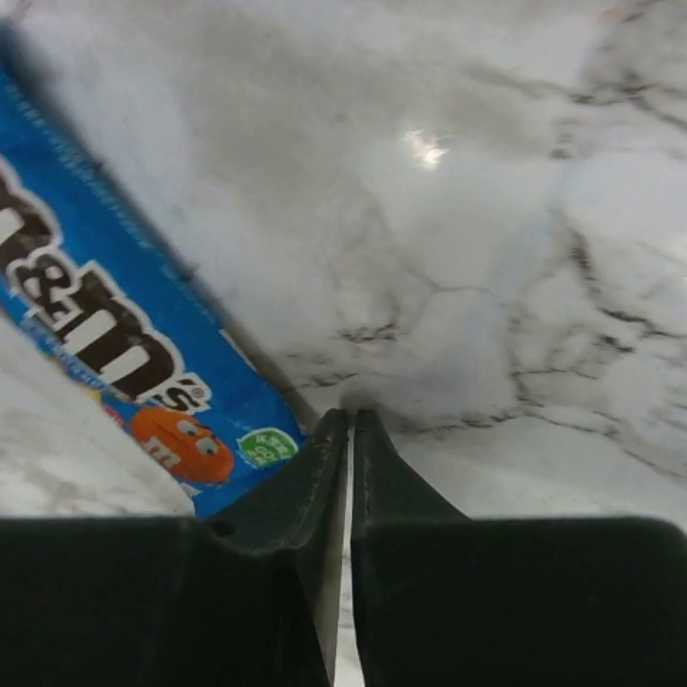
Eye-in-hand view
Which way should the end effector shift to line up with the blue packet at <13, 201>, left or right?

left

how far till the fingertips are even with the blue packet at <13, 201>
Answer in centimetres.

2.2

